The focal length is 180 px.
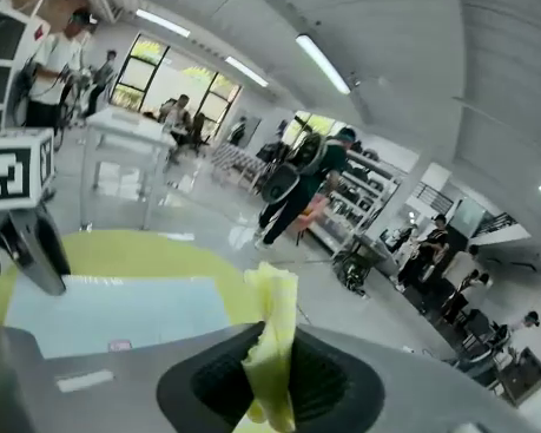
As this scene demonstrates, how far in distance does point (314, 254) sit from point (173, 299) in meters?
2.720

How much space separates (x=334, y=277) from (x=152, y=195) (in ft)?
7.876

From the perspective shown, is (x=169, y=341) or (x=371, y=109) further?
(x=371, y=109)

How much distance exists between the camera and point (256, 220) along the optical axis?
278.6cm

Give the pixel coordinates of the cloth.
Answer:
(270, 328)

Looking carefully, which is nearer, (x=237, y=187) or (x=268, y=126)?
(x=237, y=187)

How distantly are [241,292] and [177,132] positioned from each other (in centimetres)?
330.0

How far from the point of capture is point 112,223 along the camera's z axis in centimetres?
119.2

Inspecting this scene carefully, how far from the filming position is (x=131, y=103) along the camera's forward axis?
12.670 ft

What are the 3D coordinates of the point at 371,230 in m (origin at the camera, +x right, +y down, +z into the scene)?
(1.859, 0.233, 2.986)

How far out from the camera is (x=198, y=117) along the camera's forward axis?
13.525 feet

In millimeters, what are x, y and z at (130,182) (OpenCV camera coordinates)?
(-1673, -442, 1831)

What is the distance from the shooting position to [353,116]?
11.610 ft

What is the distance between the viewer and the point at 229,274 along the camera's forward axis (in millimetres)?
435

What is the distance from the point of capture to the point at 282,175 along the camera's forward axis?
1.812 metres

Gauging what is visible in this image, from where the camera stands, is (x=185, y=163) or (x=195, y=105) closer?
(x=185, y=163)

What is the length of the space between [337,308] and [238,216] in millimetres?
1785

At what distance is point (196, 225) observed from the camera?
1806mm
